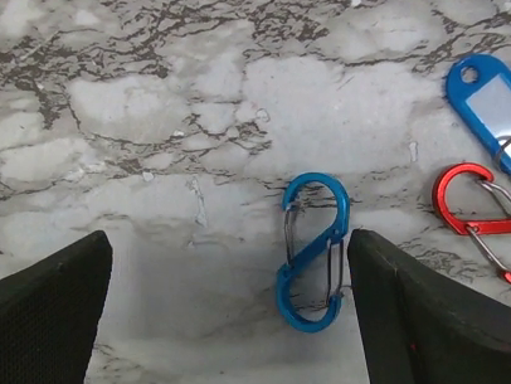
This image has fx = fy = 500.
Scanning this image left to right, as in English, would you reach the blue-tagged key at (488, 97) after or before the centre?
=> After.
With only rightward moves allowed in the camera's view, which of the blue-tagged key at (488, 97) or the blue clip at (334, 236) should be moved to close the gap between them?
=> The blue clip.
